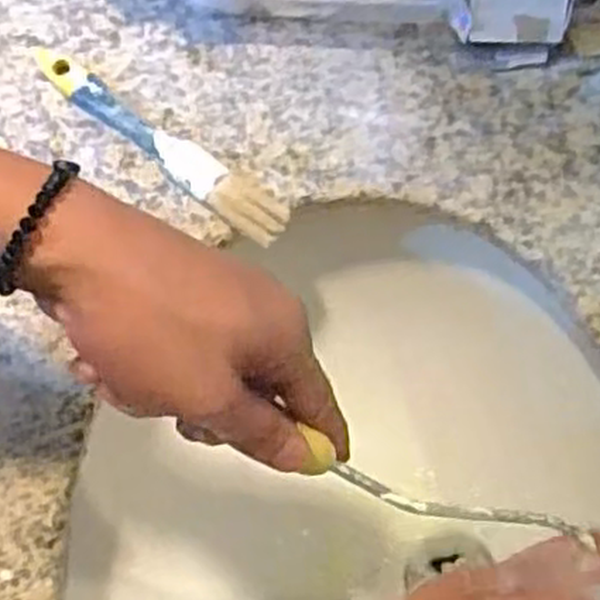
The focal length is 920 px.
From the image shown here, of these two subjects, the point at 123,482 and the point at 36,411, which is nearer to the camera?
the point at 36,411

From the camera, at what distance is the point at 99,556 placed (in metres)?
0.530

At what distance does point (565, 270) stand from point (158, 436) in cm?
27.0

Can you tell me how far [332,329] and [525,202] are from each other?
153 millimetres

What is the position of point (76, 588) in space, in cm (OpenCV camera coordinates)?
(-12.9, 16.7, 52.9)

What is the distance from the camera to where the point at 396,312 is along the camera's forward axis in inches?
23.47

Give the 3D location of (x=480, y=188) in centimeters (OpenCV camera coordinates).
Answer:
(10.4, -6.4, 53.1)

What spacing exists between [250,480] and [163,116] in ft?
0.776

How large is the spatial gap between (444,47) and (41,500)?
346mm

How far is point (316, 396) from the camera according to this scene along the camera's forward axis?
380mm

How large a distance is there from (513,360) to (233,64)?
249 mm

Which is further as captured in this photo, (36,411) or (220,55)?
(220,55)

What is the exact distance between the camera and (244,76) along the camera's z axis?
54.6cm

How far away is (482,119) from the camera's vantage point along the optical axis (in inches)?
21.41

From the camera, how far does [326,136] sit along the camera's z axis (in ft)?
1.764

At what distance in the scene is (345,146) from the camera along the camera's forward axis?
53.6cm

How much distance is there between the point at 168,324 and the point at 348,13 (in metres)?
0.300

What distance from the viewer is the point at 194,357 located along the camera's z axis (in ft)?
1.070

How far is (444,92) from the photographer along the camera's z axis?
548 millimetres

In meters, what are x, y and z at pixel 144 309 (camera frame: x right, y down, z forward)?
(-0.054, 0.004, 0.321)
